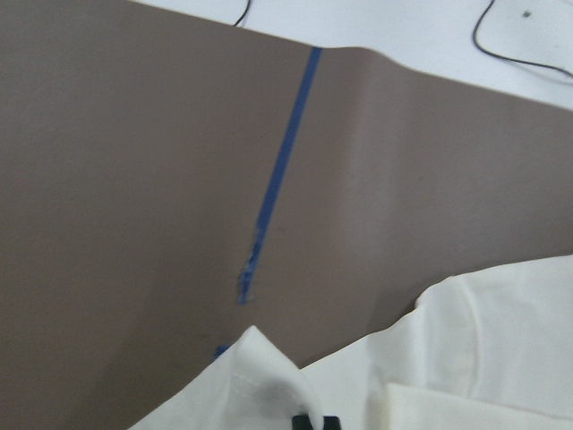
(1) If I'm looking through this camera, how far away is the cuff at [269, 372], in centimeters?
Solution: 19.1 cm, roughly.
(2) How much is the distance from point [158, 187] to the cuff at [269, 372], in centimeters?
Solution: Estimated: 20.0 cm.
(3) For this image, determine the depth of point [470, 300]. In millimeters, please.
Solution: Roughly 321 mm.
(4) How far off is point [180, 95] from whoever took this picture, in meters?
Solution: Depth: 0.378 m.
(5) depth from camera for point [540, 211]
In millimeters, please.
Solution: Point [540, 211] sits about 358 mm away.
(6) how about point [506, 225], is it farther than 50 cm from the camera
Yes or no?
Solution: No.
